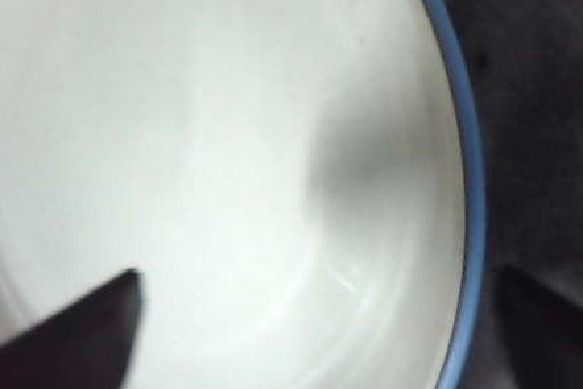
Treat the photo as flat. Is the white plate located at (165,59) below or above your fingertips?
Above
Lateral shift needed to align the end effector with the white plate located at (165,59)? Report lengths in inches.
Left 1.8 inches
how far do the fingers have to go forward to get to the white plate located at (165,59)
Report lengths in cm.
About 6.8 centimetres
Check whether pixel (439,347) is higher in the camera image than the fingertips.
No
